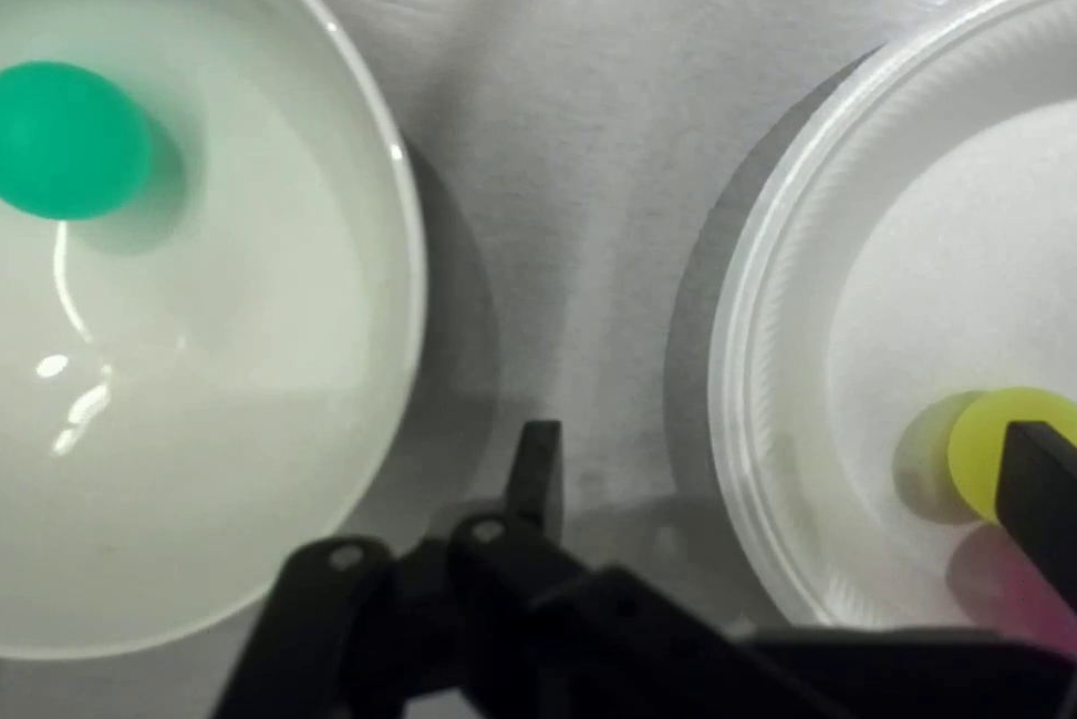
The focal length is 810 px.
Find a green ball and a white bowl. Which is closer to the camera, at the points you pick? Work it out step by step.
Green ball: pixel (53, 123), depth ≈ 19.0 cm
White bowl: pixel (166, 345), depth ≈ 24.1 cm
Depths: 19.0 < 24.1
Answer: green ball
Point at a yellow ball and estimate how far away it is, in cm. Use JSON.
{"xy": [987, 409], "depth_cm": 23.5}
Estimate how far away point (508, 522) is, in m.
0.118
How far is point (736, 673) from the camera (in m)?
0.081
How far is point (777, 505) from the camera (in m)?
0.242
